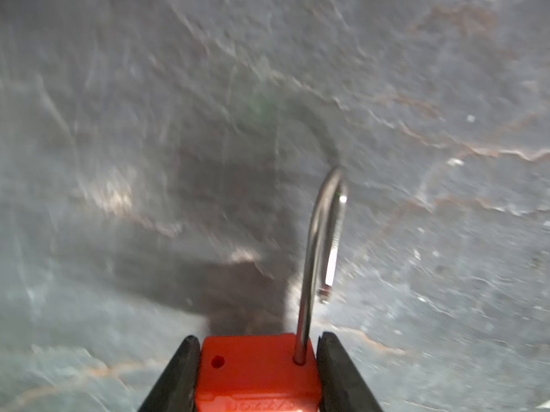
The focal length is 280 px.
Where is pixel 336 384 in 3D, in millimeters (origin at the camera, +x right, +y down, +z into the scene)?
(15, 40, 70)

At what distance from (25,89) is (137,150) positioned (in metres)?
0.031

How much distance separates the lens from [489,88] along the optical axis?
0.321ft

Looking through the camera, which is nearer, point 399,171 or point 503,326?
point 399,171

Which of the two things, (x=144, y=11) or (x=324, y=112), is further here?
(x=324, y=112)

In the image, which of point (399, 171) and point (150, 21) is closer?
point (150, 21)

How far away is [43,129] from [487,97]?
0.142 m

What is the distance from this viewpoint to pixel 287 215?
10.1cm

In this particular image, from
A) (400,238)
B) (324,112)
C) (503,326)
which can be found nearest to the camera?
(324,112)

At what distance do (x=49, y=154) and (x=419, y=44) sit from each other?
0.382 feet

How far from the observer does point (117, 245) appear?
9.2cm

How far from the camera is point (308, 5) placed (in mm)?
77

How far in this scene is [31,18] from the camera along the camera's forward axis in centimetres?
6.5

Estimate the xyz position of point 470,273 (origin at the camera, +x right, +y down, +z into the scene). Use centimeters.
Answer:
(8.7, 2.8, 13.1)

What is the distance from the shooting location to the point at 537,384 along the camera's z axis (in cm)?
17.9

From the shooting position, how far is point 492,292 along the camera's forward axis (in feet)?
0.455

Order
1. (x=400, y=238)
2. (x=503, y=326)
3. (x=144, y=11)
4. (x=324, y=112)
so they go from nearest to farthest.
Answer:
(x=144, y=11) → (x=324, y=112) → (x=400, y=238) → (x=503, y=326)

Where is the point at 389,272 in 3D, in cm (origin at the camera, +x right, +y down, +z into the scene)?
(4.8, 2.6, 12.1)

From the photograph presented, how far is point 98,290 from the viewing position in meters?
0.097

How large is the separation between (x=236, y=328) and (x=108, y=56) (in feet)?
0.330

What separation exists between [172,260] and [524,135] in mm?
137

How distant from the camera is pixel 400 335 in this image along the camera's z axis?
138 mm
